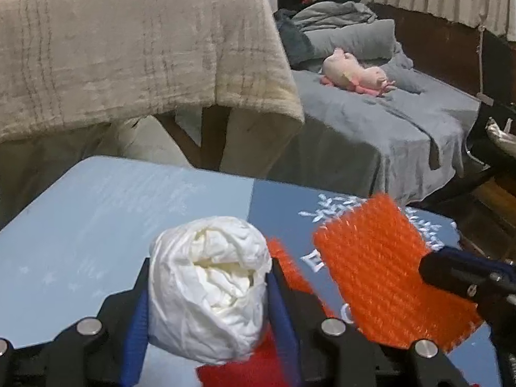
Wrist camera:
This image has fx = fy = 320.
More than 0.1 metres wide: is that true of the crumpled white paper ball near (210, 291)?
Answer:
no
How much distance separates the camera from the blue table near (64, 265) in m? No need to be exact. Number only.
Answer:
0.29
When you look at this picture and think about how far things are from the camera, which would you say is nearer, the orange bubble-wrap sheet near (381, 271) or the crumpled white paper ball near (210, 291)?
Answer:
crumpled white paper ball
